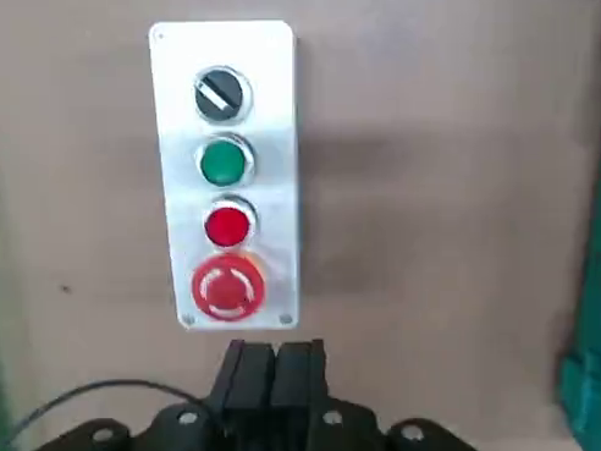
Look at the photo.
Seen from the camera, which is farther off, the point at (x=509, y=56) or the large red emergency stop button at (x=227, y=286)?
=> point at (x=509, y=56)
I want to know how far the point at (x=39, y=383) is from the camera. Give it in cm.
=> 37.4
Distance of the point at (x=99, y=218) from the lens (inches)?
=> 13.0
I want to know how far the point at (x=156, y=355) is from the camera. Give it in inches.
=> 14.3
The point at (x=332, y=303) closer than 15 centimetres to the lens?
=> No
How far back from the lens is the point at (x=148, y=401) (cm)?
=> 37.7
